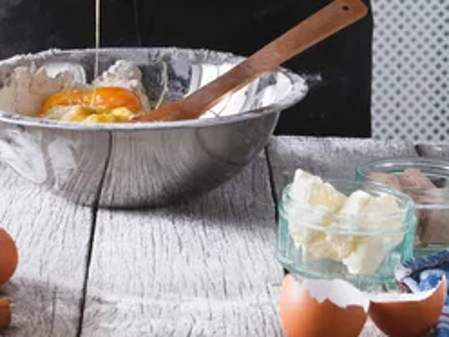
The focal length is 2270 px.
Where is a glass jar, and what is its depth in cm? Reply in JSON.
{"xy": [344, 232], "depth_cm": 139.3}
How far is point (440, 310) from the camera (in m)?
1.33
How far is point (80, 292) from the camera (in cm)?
139.6
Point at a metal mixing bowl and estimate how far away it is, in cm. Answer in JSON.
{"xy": [131, 145], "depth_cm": 149.1}
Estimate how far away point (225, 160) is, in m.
1.52
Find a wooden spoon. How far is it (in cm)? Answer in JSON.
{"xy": [263, 60], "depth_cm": 158.7}
